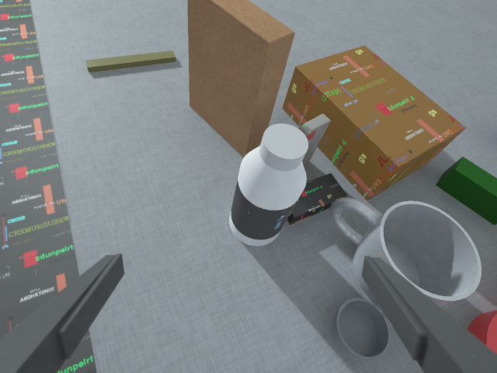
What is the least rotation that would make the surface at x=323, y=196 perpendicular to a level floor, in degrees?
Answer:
90
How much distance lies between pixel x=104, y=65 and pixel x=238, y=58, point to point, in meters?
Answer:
0.208
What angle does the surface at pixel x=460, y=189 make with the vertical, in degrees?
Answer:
0
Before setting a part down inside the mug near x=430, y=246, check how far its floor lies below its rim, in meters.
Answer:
0.061
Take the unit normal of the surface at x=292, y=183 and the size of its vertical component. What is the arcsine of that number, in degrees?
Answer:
28
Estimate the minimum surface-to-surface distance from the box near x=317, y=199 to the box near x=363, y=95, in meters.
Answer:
0.024
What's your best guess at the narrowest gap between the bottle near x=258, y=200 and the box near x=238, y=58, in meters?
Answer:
0.052
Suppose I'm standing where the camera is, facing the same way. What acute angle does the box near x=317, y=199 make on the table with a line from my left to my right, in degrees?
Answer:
27
